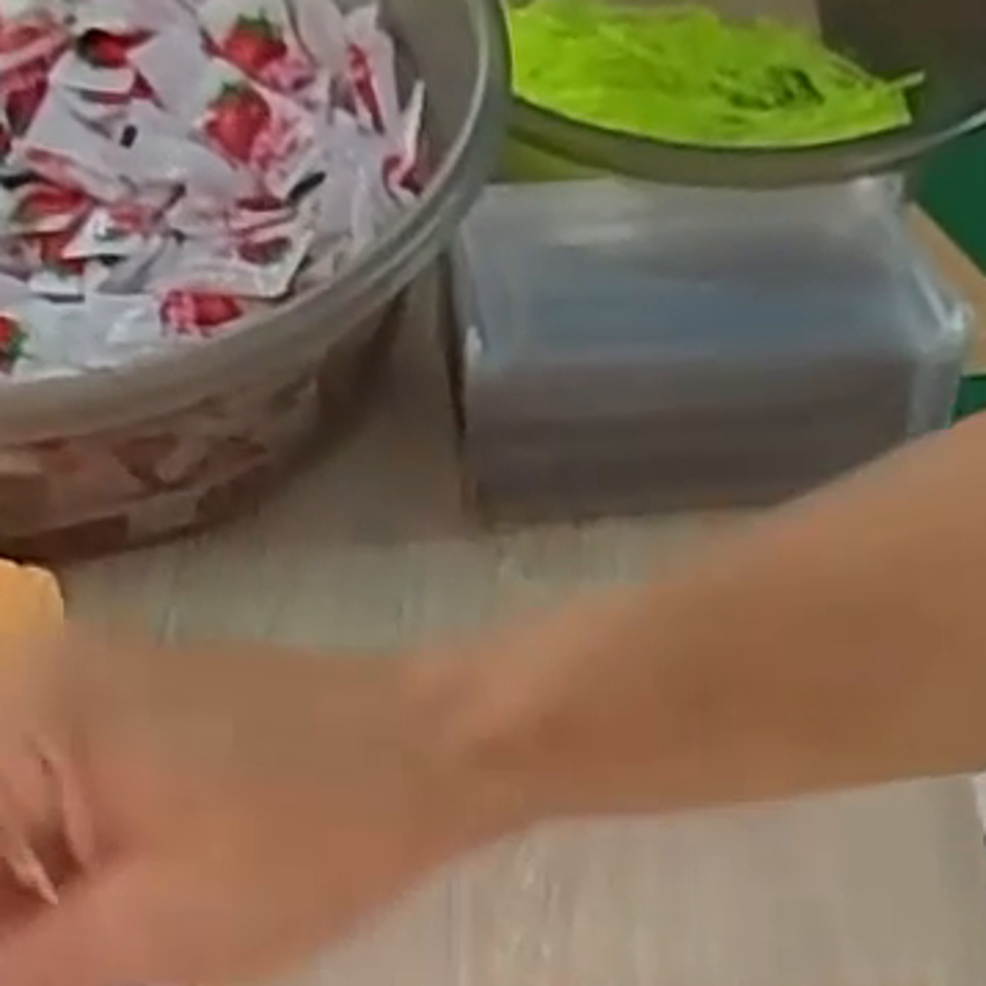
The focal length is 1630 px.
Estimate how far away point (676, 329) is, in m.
0.452
